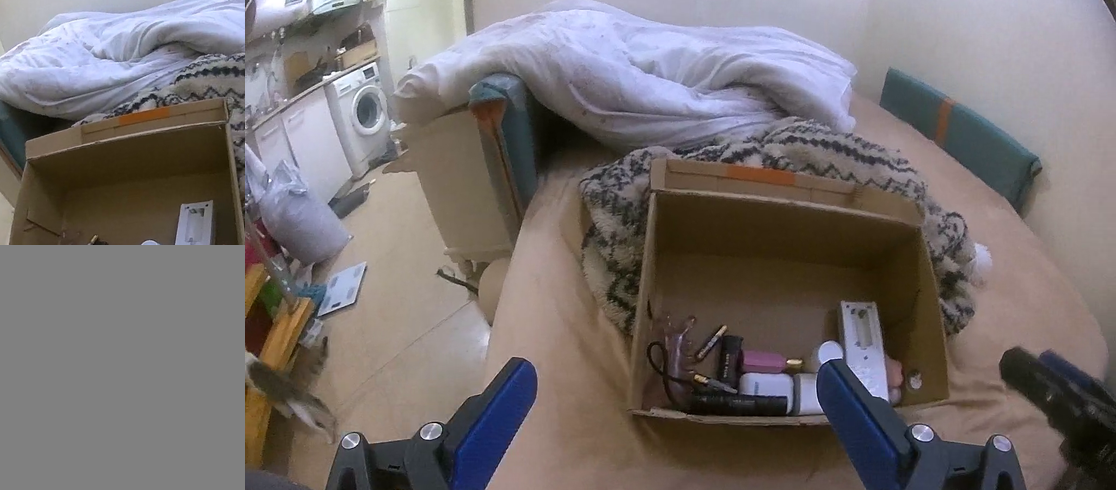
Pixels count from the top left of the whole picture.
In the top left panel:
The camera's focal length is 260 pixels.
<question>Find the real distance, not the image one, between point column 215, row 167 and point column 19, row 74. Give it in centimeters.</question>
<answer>Close to 52.9 cm.</answer>
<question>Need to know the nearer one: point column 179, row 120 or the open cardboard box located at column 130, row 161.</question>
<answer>The open cardboard box located at column 130, row 161, it seems.</answer>
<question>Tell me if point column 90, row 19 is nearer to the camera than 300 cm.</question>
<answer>Yes.</answer>
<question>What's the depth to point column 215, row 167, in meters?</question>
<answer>Maybe 0.339 m.</answer>
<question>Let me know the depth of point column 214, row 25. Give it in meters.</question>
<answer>Roughly 0.709 m.</answer>
